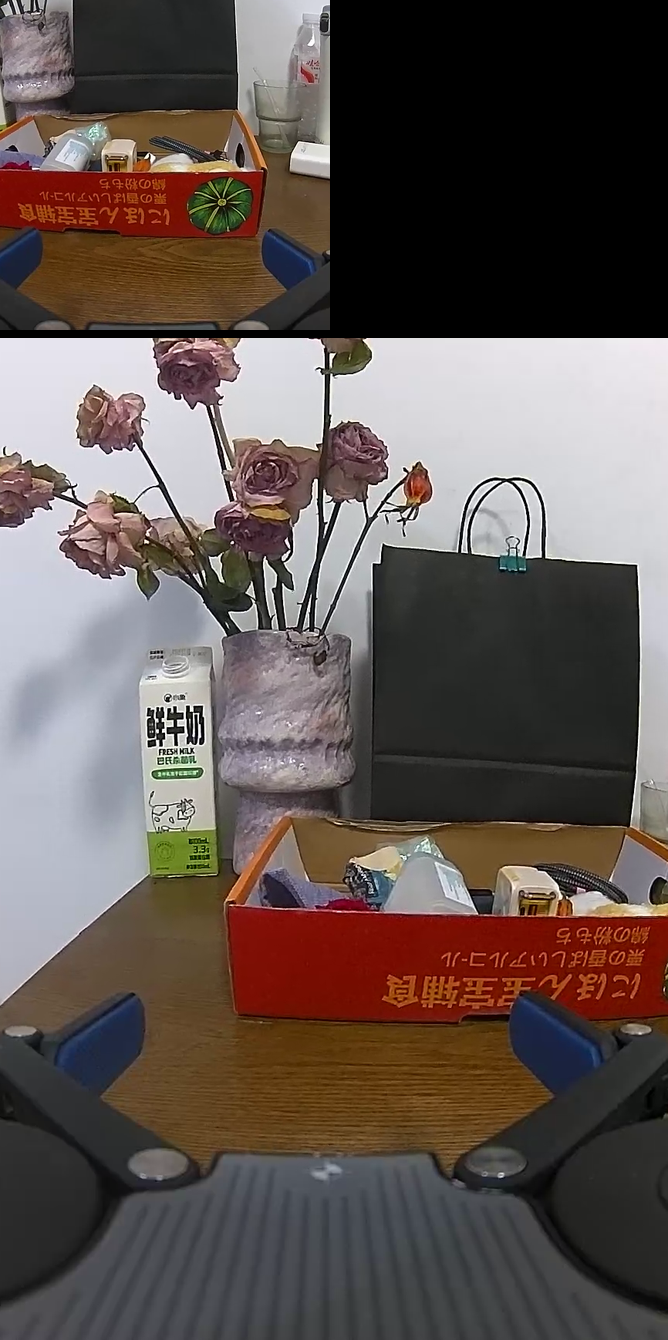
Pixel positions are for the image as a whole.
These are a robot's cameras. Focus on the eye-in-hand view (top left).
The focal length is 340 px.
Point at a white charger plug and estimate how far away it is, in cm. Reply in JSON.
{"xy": [116, 156], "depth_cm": 35.2}
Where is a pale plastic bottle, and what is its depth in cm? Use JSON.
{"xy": [66, 154], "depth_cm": 35.5}
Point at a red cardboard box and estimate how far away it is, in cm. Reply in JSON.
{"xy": [107, 200], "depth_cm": 30.8}
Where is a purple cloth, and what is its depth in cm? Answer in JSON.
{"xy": [7, 159], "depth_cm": 38.9}
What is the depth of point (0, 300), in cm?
6.3
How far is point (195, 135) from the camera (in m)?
0.51
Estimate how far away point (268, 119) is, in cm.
50.7
